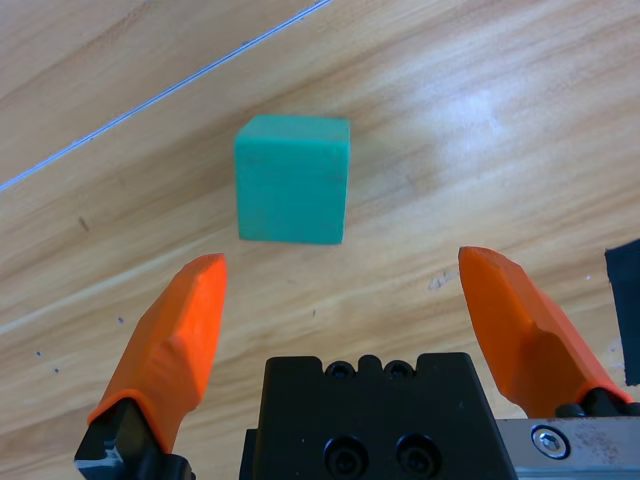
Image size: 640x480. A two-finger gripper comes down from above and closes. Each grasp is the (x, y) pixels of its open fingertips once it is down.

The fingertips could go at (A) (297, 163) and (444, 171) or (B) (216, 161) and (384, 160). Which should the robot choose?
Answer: B

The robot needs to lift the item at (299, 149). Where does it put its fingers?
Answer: [[227, 165], [372, 171]]

